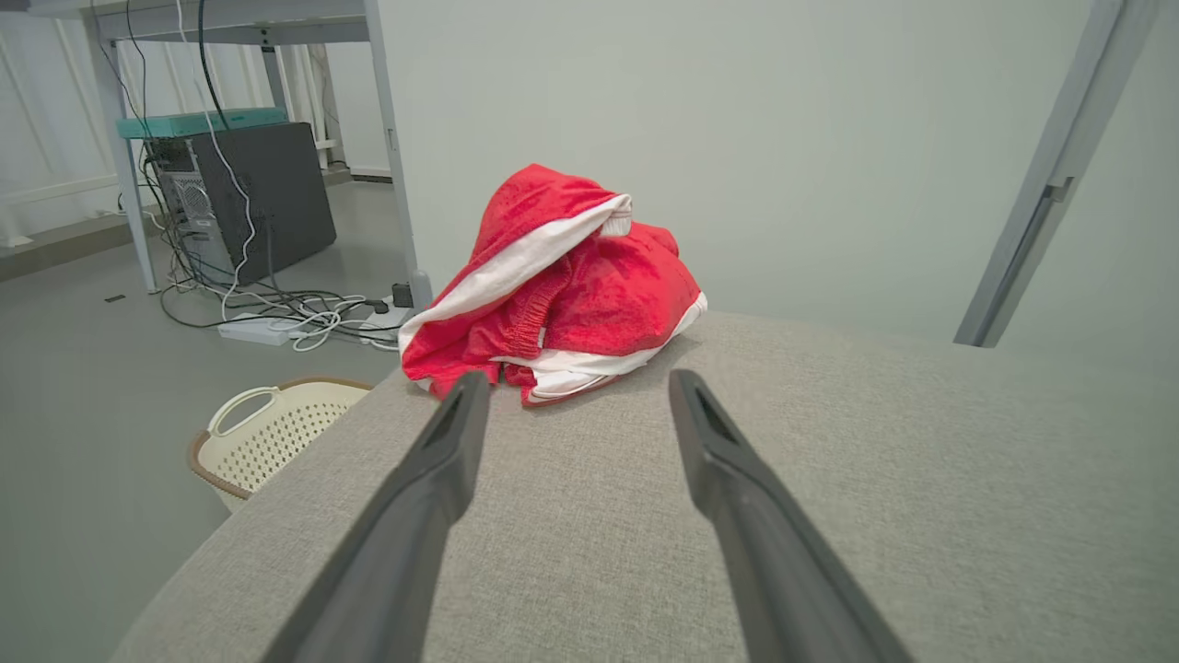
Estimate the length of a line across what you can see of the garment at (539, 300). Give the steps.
Physical span ≈ 14.3 cm
Edge pixels: (472, 254), (637, 368)
Span in the image = √((637 − 472)² + (368 − 254)²) = 201 px
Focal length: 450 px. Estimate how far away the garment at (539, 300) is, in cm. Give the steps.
Depth = focal length × physical span / span in the image = 450 × 14.3 / 201 = 32.0 cm
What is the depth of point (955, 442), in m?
0.290
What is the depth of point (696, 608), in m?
0.201
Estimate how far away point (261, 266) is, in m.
1.720
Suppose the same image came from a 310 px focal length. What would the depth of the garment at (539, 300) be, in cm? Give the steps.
Depth = focal length × physical span / span in the image = 310 × 14.3 / 201 = 22.1 cm
